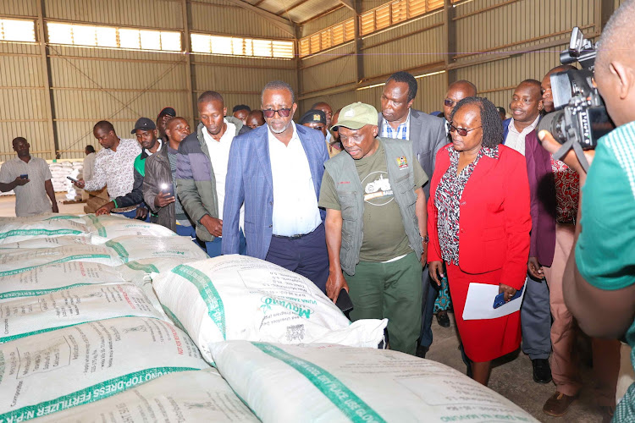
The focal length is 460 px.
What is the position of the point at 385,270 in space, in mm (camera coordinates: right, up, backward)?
(396, -342, -2670)

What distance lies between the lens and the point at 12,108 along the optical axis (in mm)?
14977

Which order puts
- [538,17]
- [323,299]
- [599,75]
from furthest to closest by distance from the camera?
[538,17], [323,299], [599,75]

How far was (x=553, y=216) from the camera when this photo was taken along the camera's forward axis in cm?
271

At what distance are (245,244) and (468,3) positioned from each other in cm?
1126

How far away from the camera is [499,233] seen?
2402 mm

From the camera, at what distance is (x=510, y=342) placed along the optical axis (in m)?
2.55

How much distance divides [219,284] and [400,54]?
1358cm

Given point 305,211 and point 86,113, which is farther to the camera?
point 86,113

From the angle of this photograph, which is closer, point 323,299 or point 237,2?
point 323,299

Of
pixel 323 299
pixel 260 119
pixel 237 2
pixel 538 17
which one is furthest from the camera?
pixel 237 2

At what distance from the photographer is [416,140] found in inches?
128

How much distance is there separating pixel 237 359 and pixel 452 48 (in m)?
12.8

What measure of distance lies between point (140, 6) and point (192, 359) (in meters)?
17.2

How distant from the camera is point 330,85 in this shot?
17094mm

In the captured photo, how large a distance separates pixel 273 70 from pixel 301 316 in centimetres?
1789

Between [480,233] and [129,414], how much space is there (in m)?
1.88

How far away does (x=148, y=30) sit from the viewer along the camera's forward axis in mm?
16188

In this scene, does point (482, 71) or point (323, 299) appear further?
point (482, 71)

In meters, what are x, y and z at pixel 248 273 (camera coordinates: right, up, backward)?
(-0.26, -0.24, -1.75)

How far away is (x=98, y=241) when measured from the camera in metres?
3.12

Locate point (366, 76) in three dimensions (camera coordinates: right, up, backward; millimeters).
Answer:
(1641, 4551, -15477)

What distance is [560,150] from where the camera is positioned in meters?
0.81
